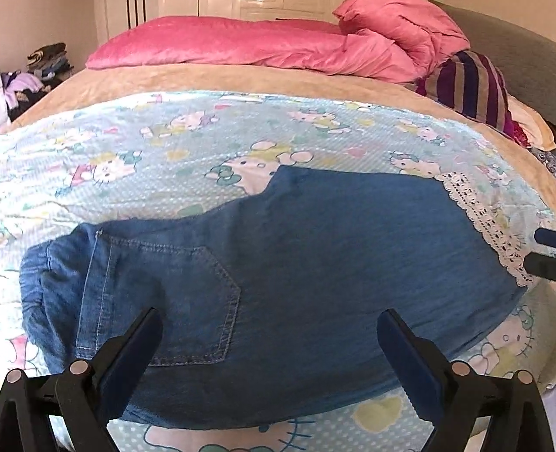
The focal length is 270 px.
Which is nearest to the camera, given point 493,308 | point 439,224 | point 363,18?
point 493,308

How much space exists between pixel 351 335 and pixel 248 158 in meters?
0.255

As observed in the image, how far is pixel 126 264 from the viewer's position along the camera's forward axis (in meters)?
0.179

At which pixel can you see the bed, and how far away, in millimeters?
(194,160), 338 millimeters

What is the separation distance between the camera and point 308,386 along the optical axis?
5.84 inches

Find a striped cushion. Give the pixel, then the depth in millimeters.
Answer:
[473,86], 677 millimeters

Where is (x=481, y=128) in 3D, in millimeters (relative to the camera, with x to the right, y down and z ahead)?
(650, -317, 630)

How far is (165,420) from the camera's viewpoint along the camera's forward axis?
11.8cm

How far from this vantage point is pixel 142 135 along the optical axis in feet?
1.255

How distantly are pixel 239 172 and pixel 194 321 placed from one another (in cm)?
20.2

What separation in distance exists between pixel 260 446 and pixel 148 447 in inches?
3.04

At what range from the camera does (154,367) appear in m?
0.136

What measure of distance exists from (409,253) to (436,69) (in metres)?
1.000

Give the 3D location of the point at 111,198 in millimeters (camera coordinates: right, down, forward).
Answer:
(-198, -34, 275)

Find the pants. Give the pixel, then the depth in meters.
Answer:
(316, 264), 0.217 meters

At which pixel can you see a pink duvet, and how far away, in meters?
(272, 46), 0.749 meters

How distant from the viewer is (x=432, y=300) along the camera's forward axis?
7.70 inches

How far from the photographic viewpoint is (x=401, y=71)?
80.0 cm

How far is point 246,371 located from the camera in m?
0.151

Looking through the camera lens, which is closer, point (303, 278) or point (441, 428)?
point (441, 428)

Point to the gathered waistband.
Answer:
[37, 282]

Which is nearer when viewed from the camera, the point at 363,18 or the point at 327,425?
the point at 327,425
